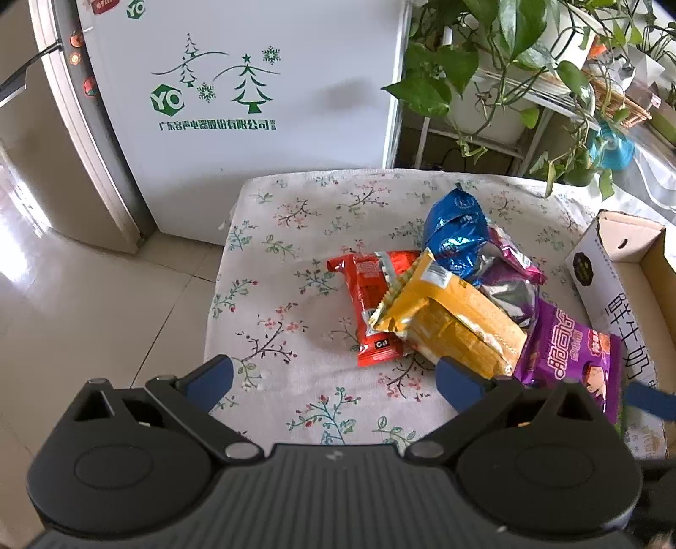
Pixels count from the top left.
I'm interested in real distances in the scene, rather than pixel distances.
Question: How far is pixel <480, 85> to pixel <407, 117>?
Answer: 12.0 in

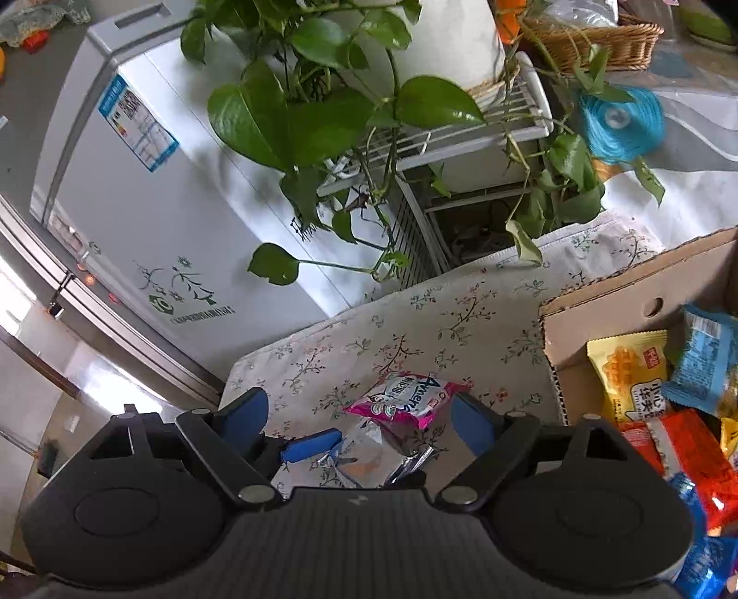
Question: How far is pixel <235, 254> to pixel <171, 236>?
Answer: 3.9 in

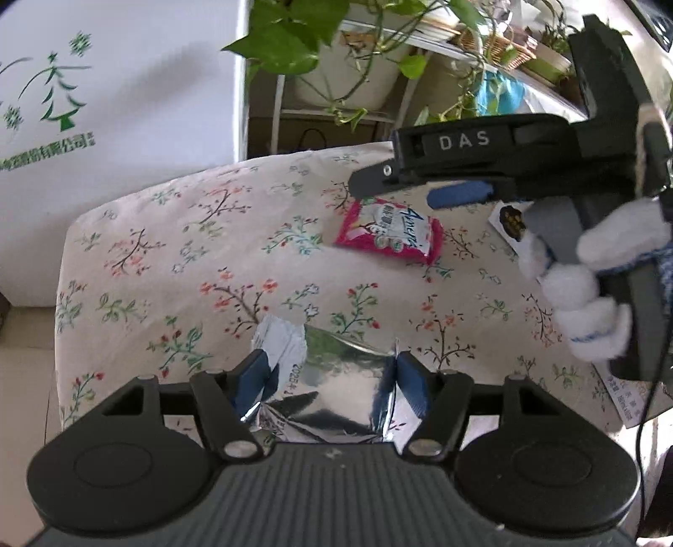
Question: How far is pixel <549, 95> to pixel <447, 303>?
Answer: 19.9 in

